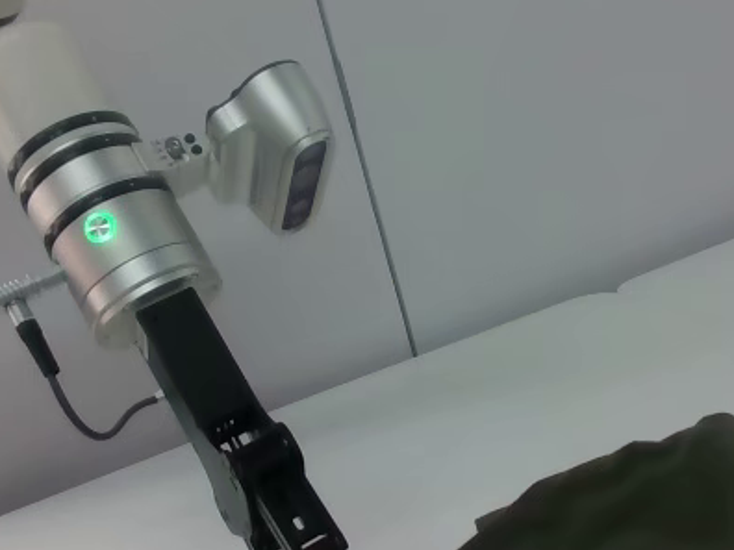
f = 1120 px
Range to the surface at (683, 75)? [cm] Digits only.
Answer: 92.0
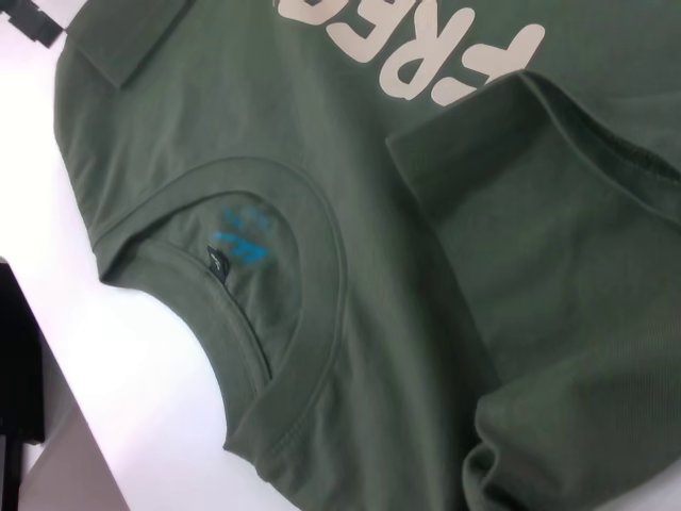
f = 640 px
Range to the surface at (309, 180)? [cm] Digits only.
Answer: 31.5
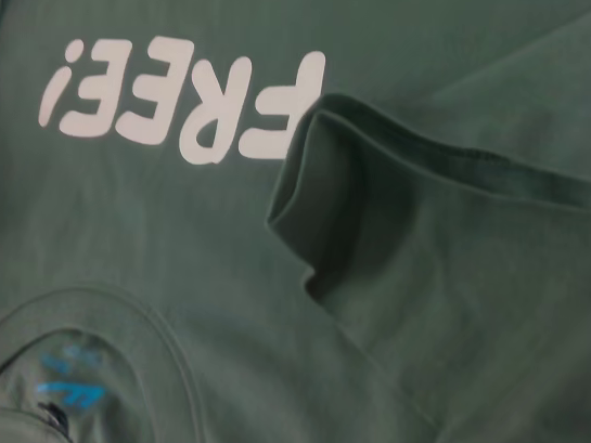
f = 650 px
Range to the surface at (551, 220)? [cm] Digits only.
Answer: 20.4
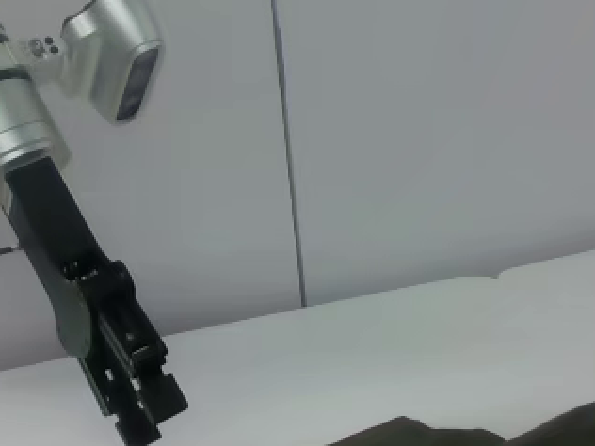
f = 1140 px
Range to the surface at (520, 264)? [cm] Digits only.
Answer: 104.0
